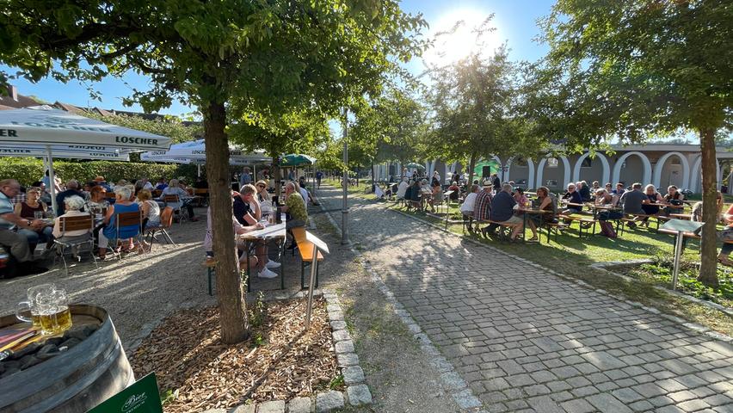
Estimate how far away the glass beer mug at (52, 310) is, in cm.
176.0
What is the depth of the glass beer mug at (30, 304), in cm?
178.2
